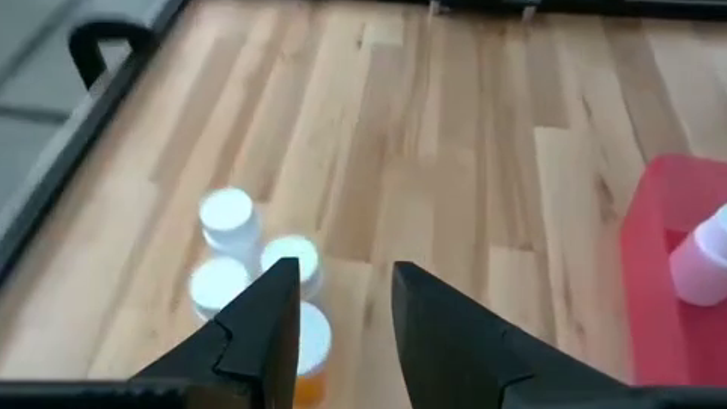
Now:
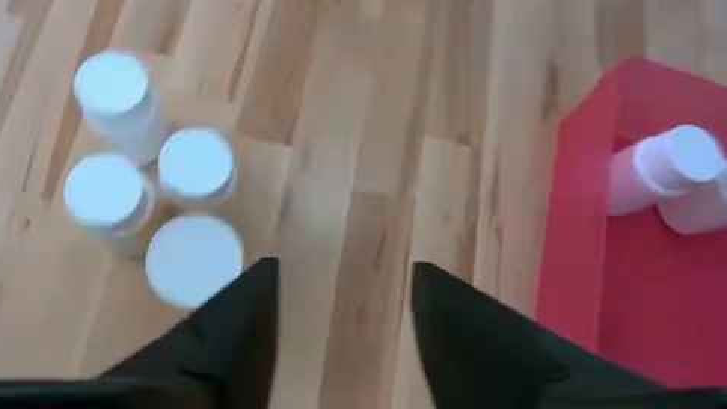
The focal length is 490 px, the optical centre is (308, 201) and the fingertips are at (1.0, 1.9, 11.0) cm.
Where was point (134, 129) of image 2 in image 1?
[244, 245]
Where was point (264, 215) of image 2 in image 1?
[351, 316]
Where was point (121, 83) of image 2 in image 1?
[234, 207]
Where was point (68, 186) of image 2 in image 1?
[193, 284]
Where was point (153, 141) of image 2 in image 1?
[256, 258]
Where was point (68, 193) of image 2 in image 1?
[193, 288]
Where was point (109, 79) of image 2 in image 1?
[225, 204]
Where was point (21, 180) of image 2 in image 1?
[151, 302]
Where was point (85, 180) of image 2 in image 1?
[206, 276]
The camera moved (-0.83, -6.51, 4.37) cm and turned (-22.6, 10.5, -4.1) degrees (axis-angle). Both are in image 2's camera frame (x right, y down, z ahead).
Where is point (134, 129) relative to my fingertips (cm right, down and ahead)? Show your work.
In image 1: (244, 245)
Lens distortion: small
Without the rotation = (244, 245) rotated by (22.6, -10.5, 4.1) degrees = (147, 35)
Parallax in y = 35 - 129 = -94 px
Pixels from centre = 35 - 201 = -166 px
Depth = (focal length * move down - pixels from centre * move ahead) / parallax = (490 * (-6.51) - (-166) * 4.37) / (-94) = (-3189.9 - (-725.42)) / (-94) = -2464.48 / (-94) = 26.2 cm
Right of the camera = (x - centre x) * depth / focal length = (134 - 308) * 26.2 / 490 = -9.3 cm
Down from the camera = (y - centre y) * depth / focal length = (129 - 201) * 26.2 / 490 = -3.8 cm
From the fingertips = (right, down, depth) - fingertips = (-9.3, -3.8, 26.2) - (1.0, 1.9, 11.0) = (-10.3, -5.7, 15.2) cm
If I closed now, would that point be between the fingertips? no
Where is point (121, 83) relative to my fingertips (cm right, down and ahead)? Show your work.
In image 1: (234, 207)
Lens distortion: small
Without the rotation = (234, 207) rotated by (22.6, -10.5, 4.1) degrees = (134, -11)
Parallax in y = -11 - 83 = -94 px
Pixels from centre = -11 - 201 = -212 px
Depth = (focal length * move down - pixels from centre * move ahead) / parallax = (490 * (-6.51) - (-212) * 4.37) / (-94) = (-3189.9 - (-926.44)) / (-94) = -2263.46 / (-94) = 24.1 cm
Right of the camera = (x - centre x) * depth / focal length = (121 - 308) * 24.1 / 490 = -9.2 cm
Down from the camera = (y - centre y) * depth / focal length = (83 - 201) * 24.1 / 490 = -5.8 cm
From the fingertips = (right, down, depth) - fingertips = (-9.2, -5.8, 24.1) - (1.0, 1.9, 11.0) = (-10.2, -7.7, 13.1) cm
If I closed now, would that point be between the fingertips? no
